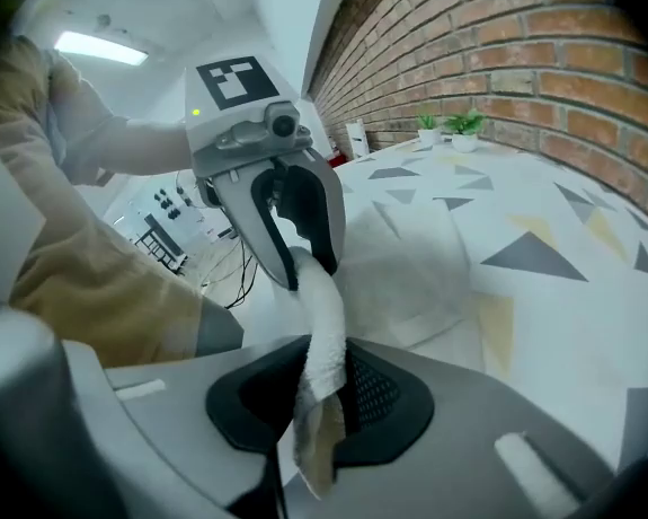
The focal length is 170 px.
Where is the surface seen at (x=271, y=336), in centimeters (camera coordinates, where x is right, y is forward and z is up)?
(-5.1, 15.3, -7.5)

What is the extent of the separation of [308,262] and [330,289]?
0.078ft

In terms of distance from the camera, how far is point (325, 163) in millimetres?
138

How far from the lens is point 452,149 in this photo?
1.006ft

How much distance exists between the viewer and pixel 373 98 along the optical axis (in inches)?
25.15

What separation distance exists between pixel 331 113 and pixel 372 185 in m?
1.732

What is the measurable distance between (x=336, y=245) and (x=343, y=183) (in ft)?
1.008

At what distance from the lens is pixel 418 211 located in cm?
20.0

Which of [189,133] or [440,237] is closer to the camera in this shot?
[189,133]

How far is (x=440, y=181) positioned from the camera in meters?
0.231

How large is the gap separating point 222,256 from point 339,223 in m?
2.673

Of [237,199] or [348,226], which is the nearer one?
[237,199]

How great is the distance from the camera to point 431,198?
0.209 meters

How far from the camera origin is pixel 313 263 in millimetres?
115

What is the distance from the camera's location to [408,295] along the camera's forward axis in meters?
0.131

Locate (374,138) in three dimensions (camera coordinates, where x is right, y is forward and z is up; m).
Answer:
(0.310, 0.874, 0.742)

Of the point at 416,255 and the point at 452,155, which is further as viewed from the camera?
the point at 452,155
